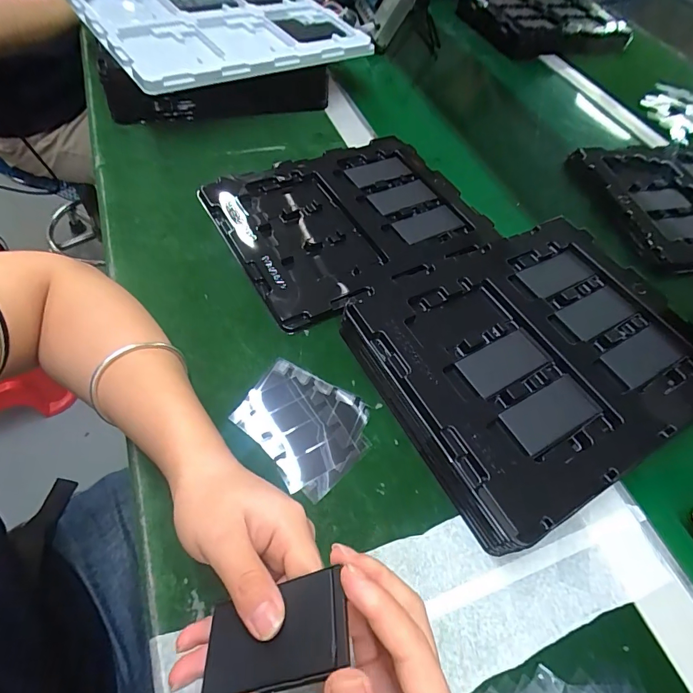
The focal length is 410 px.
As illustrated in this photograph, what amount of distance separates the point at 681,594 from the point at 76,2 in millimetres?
856

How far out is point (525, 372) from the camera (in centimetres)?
32.9

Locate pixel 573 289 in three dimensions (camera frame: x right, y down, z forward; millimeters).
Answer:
(212, -54, 386)

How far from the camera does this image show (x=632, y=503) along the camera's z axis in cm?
32.3

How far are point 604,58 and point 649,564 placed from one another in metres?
0.937

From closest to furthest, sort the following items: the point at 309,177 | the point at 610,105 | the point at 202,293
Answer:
the point at 202,293 < the point at 309,177 < the point at 610,105

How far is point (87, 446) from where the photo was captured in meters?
1.058

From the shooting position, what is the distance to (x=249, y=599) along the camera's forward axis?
0.604 ft

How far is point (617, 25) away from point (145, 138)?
88.4 centimetres

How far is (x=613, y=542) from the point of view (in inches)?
11.91

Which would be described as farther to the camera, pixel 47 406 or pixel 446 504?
pixel 47 406

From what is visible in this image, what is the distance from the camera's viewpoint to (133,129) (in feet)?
1.755

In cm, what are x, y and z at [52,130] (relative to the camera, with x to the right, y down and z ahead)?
(-59.5, -43.7, 83.5)

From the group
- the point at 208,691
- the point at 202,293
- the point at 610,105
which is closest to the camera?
the point at 208,691

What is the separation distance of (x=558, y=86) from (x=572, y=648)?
97.5cm

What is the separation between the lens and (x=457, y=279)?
37.5 centimetres

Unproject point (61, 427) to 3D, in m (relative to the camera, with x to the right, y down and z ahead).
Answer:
(-0.721, 0.205, 1.045)

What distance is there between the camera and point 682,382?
0.336 m

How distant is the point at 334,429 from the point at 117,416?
15.4 cm

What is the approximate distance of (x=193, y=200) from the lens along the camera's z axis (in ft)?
1.505

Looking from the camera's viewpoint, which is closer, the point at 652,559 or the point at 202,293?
the point at 652,559

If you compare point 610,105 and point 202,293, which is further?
point 610,105

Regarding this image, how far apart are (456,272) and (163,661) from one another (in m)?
0.354
